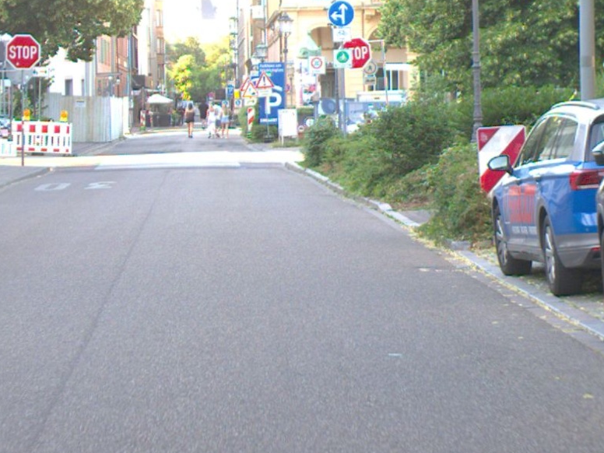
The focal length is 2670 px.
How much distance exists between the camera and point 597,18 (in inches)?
2290

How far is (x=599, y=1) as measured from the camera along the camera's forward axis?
57.7m

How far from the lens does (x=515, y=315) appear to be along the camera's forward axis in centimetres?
1851

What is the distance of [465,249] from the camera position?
87.3 ft

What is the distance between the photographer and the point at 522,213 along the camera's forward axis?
2310 cm

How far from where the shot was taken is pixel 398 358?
1542 centimetres

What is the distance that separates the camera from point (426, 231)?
30.0 m

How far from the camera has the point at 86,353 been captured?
1587 centimetres
